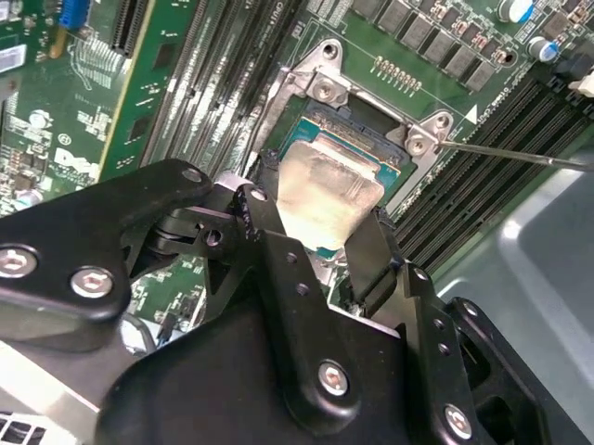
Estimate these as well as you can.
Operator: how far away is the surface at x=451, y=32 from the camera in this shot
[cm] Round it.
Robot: 13
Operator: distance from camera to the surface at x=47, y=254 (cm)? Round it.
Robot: 6
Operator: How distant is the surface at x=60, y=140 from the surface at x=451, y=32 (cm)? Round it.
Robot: 17
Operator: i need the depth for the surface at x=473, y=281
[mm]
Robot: 188
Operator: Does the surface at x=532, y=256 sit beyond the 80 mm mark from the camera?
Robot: Yes
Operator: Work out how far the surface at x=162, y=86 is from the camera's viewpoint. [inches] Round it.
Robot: 5
